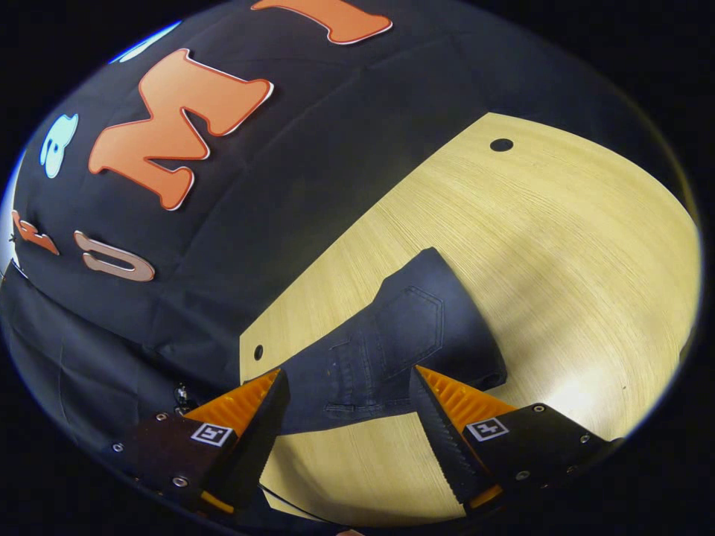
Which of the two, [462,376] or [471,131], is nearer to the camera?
[462,376]

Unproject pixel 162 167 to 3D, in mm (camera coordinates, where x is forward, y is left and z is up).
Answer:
(292, 361, 222)

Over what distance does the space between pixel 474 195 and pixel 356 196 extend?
256 mm

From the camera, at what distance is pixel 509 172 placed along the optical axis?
0.339 meters

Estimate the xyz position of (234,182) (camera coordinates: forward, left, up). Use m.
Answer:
(0.384, 0.234, 0.189)

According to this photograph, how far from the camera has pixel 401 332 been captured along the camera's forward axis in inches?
11.41

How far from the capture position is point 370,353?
32.0 cm

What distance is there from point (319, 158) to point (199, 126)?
9.55 inches

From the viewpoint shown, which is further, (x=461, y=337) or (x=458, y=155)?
(x=458, y=155)

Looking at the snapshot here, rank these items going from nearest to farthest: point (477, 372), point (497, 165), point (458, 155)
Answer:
1. point (477, 372)
2. point (497, 165)
3. point (458, 155)

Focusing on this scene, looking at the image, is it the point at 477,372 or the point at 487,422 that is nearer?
the point at 487,422

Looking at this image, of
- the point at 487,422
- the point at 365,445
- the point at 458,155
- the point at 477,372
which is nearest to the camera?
the point at 487,422

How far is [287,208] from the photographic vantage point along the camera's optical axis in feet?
1.557

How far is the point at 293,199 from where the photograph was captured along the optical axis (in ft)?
1.515

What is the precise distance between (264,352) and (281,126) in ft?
2.073

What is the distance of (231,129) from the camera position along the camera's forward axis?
30.1cm

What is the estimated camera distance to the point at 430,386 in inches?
4.48

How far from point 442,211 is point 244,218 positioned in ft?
1.314

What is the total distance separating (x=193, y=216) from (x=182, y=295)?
12.72 inches

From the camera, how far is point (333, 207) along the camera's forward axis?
0.510 meters

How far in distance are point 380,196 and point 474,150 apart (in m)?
0.261

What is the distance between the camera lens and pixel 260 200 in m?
0.437

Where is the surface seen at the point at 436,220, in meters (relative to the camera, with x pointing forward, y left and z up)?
(0.406, -0.145, 0.097)
